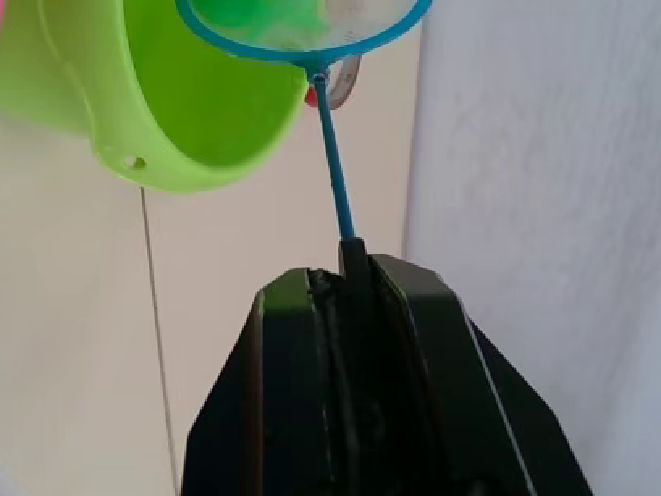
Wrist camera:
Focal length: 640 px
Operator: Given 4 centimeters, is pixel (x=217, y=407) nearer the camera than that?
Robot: no
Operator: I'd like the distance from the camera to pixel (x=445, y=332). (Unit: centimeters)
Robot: 6.9
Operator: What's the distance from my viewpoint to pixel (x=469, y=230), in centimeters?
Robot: 69.4
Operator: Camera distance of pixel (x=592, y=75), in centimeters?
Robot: 57.4
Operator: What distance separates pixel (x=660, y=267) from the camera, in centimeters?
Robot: 61.6
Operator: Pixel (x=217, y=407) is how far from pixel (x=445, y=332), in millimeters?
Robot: 26
